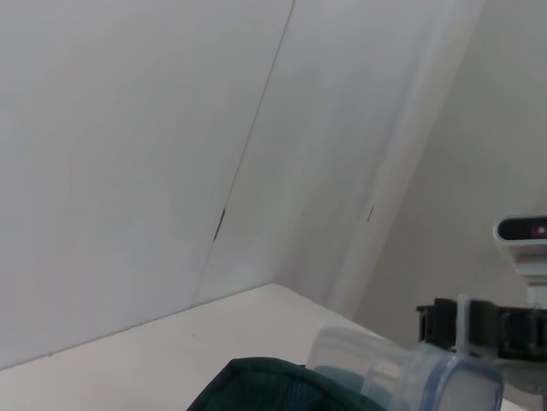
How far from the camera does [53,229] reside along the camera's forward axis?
424mm

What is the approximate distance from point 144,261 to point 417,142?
1018 millimetres

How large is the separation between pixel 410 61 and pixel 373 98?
16.6 cm

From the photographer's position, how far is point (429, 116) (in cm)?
137.9

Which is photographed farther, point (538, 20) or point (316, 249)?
point (538, 20)

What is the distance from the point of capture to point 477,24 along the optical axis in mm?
1429

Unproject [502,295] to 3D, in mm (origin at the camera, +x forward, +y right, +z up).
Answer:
(1420, 634, -238)

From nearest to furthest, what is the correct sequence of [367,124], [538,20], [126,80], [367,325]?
[126,80] → [367,124] → [538,20] → [367,325]

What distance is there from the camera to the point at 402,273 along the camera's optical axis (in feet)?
5.022

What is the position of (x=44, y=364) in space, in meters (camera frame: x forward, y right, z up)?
(0.465, -0.197, -0.138)

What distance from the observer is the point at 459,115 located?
1456 mm

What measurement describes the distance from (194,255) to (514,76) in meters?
1.144

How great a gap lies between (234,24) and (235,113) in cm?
9.9

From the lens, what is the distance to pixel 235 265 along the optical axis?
0.737 m

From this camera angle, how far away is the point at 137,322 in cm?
58.3

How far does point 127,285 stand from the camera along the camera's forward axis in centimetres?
54.0

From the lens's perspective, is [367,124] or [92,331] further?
[367,124]

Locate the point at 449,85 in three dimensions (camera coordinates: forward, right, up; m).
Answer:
(1.438, 0.496, 0.336)

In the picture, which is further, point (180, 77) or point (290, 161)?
point (290, 161)

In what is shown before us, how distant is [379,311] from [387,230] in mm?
247

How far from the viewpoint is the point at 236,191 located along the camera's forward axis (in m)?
0.654

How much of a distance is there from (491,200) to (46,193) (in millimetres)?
1285

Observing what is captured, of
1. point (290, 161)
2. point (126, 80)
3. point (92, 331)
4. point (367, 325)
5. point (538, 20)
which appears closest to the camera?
point (126, 80)
